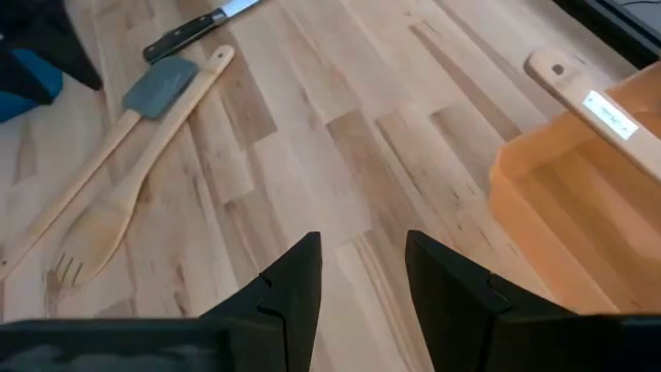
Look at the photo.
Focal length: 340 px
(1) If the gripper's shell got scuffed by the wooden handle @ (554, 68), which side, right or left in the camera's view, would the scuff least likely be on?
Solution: left
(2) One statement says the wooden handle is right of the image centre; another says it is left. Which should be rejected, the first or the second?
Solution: the second
